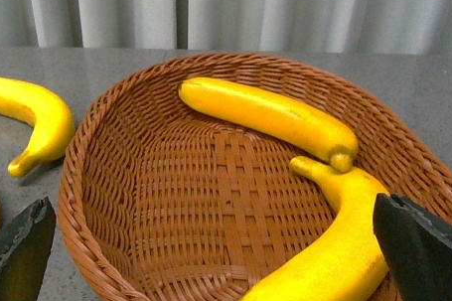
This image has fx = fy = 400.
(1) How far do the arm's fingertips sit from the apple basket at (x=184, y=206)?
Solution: 215 millimetres
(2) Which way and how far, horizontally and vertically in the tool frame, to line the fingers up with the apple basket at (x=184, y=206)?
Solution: 2 millimetres right; 146 millimetres down
